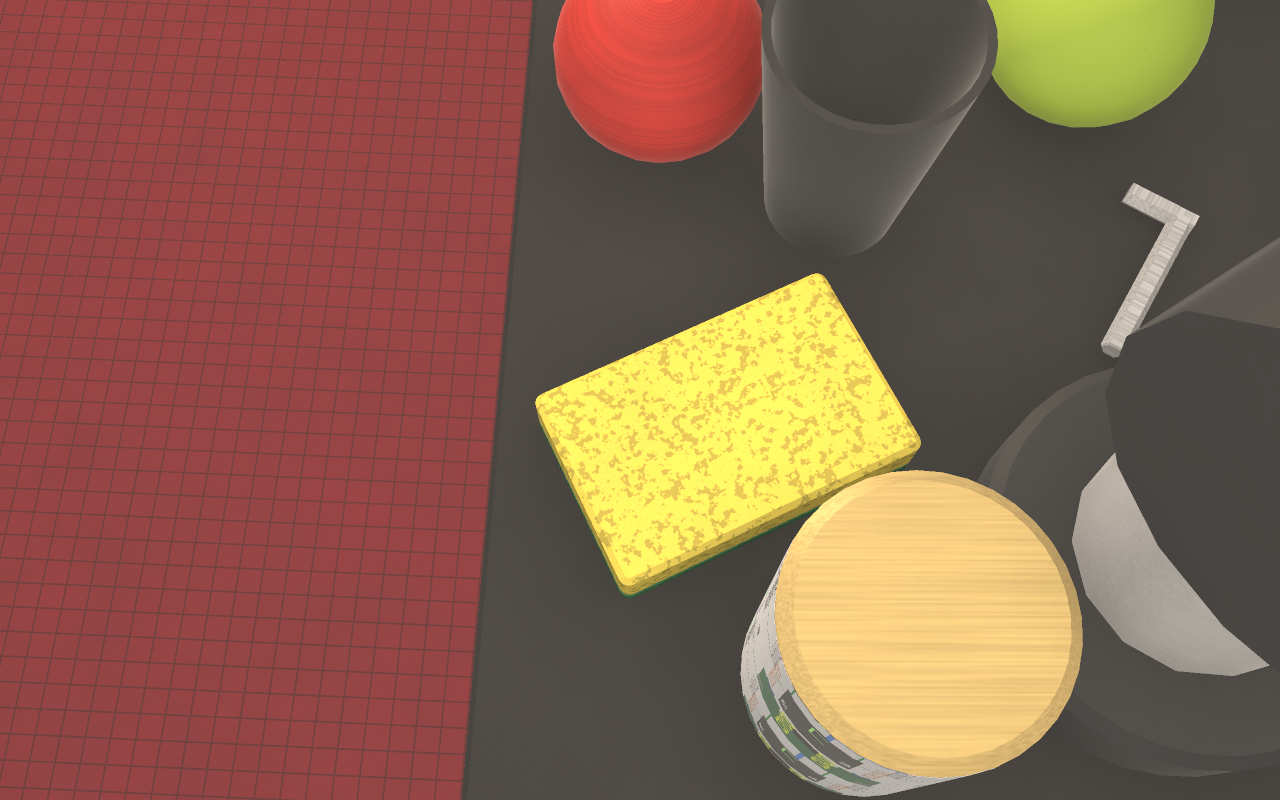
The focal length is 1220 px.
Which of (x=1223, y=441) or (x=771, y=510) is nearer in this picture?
(x=1223, y=441)

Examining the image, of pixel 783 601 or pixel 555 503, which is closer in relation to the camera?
pixel 783 601

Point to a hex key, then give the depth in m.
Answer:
(1153,264), 0.436 m

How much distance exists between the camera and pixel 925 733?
11.04 inches

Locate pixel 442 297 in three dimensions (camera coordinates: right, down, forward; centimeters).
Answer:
(-18.3, -9.5, 113.2)

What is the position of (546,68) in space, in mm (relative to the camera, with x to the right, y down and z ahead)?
(-36, -129, 474)

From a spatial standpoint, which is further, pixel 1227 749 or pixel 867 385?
pixel 867 385

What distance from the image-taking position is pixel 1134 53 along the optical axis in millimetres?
407

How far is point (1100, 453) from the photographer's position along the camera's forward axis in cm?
38.3

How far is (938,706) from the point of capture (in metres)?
0.282

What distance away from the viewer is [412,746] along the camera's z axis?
0.992m

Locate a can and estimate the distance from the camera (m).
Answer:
[911, 637], 0.288 m

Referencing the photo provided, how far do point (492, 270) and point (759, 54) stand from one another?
747 mm

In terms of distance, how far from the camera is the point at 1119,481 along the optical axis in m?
0.343

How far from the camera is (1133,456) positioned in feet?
0.888

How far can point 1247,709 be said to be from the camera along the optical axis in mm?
356

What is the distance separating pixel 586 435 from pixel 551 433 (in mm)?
12

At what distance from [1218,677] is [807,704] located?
0.493ft

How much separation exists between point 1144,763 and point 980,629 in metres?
0.116
